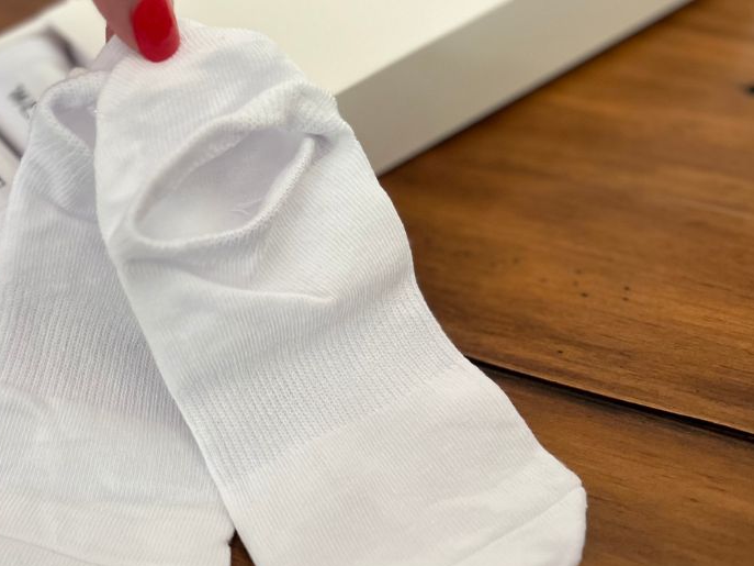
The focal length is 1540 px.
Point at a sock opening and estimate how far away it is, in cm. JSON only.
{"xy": [223, 185], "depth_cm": 50.0}
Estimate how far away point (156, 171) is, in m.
0.47
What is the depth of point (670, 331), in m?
0.52
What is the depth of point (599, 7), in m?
0.61
